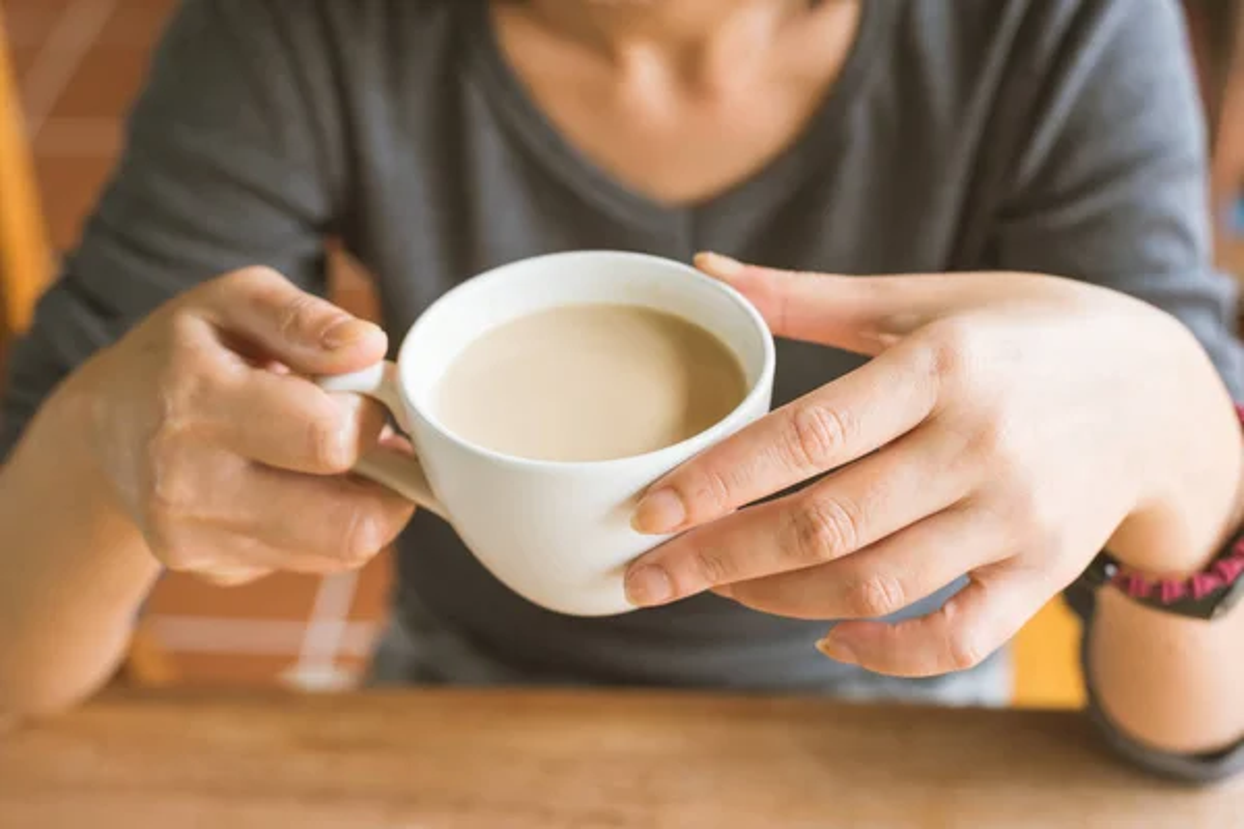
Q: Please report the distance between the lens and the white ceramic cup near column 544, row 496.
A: Around 0.501 m
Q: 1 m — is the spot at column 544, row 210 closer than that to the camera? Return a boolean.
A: True
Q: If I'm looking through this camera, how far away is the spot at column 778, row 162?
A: Around 0.733 m
